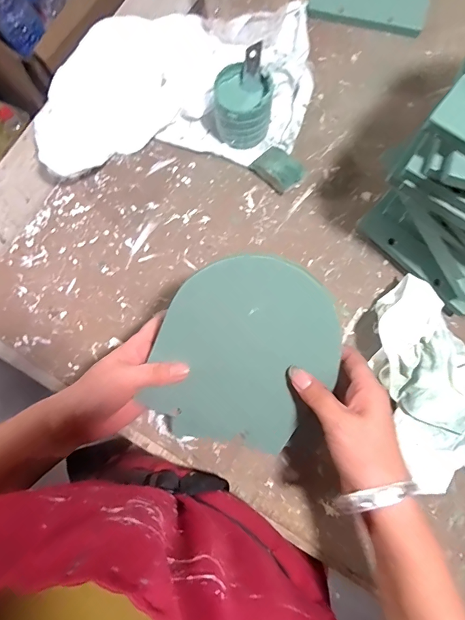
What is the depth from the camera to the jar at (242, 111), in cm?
44.6
